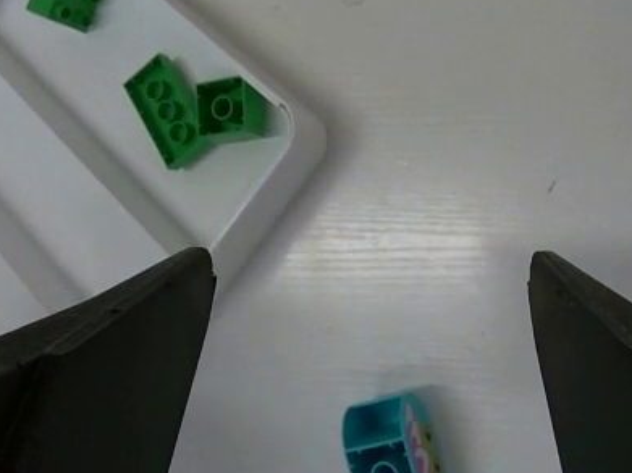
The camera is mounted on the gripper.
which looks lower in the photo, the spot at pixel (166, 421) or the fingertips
the spot at pixel (166, 421)
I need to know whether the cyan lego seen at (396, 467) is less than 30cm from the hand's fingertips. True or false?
true
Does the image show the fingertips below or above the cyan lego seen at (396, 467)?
above
